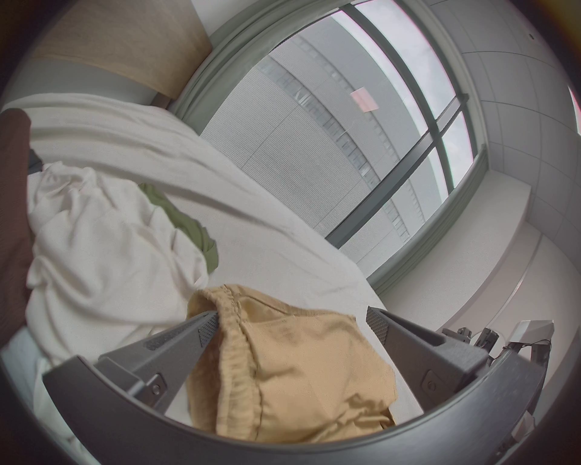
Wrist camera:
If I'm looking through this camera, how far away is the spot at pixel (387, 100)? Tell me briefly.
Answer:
Depth: 941 mm.
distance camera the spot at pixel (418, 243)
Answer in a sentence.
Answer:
The camera is 1457 mm from the spot at pixel (418, 243).
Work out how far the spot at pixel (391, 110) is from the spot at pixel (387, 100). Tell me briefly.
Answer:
~96 mm
